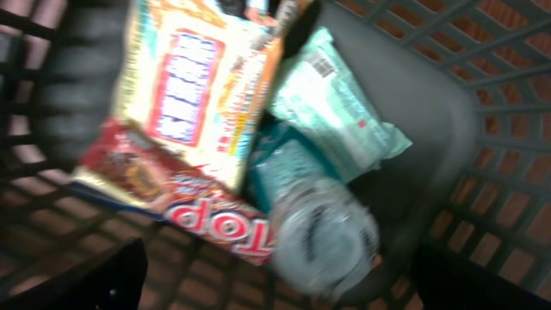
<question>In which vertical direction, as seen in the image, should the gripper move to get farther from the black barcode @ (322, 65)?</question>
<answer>Down.</answer>
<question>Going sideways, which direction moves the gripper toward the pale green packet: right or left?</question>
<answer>Right.</answer>
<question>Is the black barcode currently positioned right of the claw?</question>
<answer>Yep.</answer>
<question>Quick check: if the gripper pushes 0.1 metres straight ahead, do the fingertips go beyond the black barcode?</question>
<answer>Nope.</answer>
